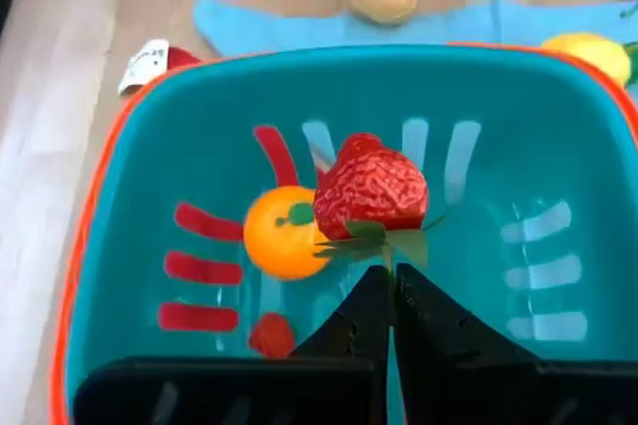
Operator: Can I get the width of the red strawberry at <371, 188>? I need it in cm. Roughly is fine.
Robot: 3
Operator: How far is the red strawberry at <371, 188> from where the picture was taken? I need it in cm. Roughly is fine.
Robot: 11
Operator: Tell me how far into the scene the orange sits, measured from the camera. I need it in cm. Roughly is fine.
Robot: 19
